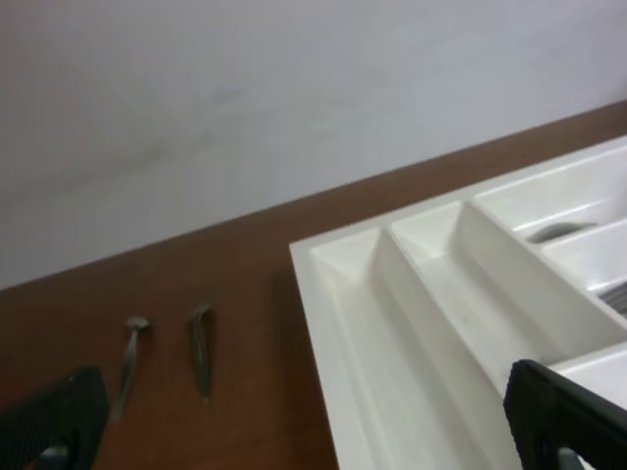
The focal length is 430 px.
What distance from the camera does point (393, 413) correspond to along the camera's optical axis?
281mm

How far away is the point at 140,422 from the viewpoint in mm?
335

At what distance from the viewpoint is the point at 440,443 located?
0.835ft

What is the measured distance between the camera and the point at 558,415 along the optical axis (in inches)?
3.03

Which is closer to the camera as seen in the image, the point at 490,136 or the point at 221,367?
the point at 221,367

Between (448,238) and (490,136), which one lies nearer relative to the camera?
(448,238)

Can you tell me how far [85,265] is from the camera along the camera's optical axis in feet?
2.095

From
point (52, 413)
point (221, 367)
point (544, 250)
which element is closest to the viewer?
point (52, 413)

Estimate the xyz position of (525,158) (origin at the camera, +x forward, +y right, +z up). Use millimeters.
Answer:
(544, 272, 98)

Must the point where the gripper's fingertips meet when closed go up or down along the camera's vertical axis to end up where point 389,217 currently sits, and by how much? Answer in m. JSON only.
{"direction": "up", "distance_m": 0.051}

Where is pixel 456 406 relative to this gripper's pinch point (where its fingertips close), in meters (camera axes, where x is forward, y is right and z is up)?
(0.176, 0.093, -0.076)

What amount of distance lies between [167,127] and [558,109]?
0.553 m

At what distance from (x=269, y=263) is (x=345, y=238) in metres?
0.130

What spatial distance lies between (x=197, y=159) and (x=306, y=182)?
15.6 centimetres

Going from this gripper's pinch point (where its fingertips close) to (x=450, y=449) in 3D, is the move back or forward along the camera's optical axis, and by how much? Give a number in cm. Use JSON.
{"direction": "forward", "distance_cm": 15.4}

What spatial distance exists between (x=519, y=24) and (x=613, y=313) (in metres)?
0.458

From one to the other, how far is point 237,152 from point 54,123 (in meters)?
0.238

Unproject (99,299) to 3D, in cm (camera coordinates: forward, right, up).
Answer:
(52.9, -26.9, -8.1)

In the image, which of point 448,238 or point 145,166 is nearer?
point 448,238

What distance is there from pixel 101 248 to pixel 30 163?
0.487 ft

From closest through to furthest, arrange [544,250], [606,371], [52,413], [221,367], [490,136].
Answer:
1. [52,413]
2. [606,371]
3. [544,250]
4. [221,367]
5. [490,136]

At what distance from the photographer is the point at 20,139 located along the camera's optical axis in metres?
0.550

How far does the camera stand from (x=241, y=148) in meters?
0.587

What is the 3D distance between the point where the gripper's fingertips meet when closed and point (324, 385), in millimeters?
162

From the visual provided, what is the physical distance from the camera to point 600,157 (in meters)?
0.402

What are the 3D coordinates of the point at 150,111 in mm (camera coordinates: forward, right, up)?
(553, -214, 162)

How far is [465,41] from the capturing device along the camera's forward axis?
558 mm
